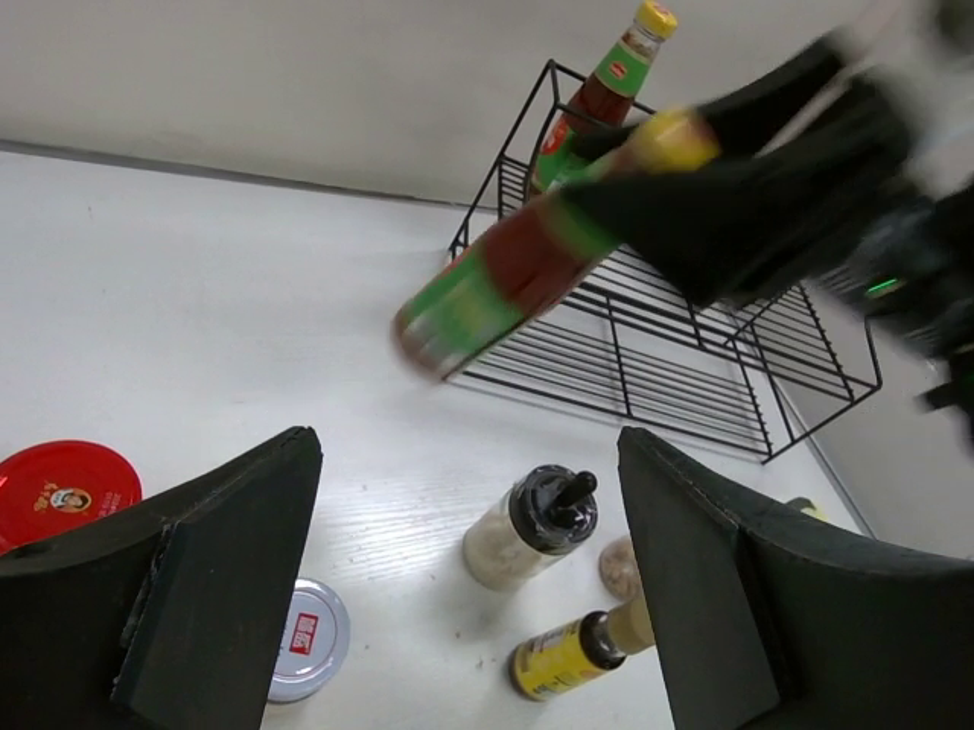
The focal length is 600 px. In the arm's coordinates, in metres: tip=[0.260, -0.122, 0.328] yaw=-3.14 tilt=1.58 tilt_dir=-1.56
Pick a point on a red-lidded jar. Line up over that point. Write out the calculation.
Red-lidded jar: at (61, 487)
Spot straight below the gripper: (301, 659)
Offset right in the image ≈ -0.128 m
Offset up in the image ≈ 0.050 m
Image right, in the arm's axes = (cos(yaw), sin(yaw)) = (cos(-3.14), sin(-3.14)) = (-1.000, -0.002)
Image up, in the arm's axes = (-sin(yaw), cos(yaw)) = (0.002, -1.000)
Move = offset right × image right + offset up × image up = -0.128 × (-1.000, -0.002) + 0.050 × (0.002, -1.000) = (0.128, -0.050) m
Target = tip + move = (0.260, -0.122) + (0.128, -0.050) = (0.388, -0.172) m
Distance to move = √(0.128² + (-0.050)²) = 0.137 m
Lined up before moving (within 0.02 m)? 0.137 ≥ 0.02, so no
